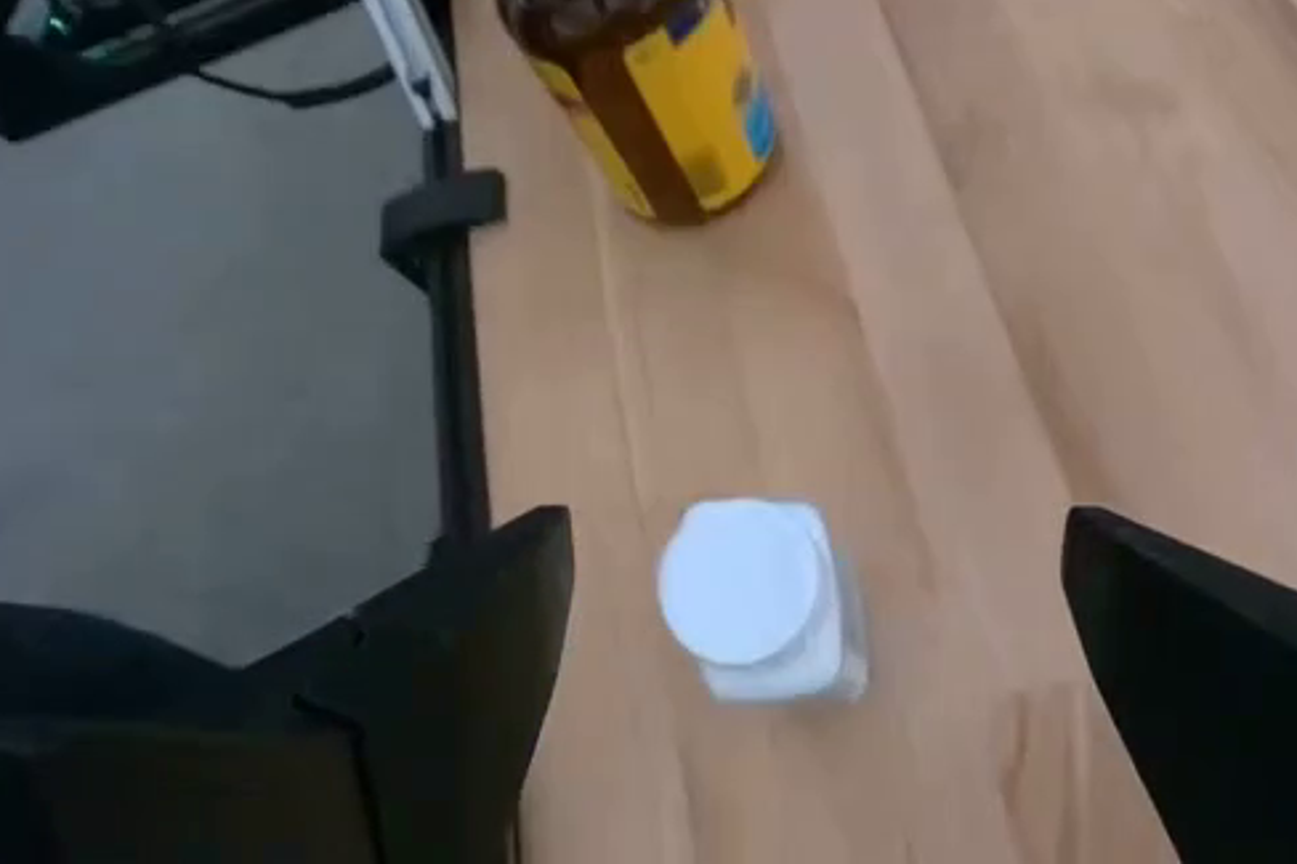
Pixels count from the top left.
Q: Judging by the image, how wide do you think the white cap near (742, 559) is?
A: 3.8 cm
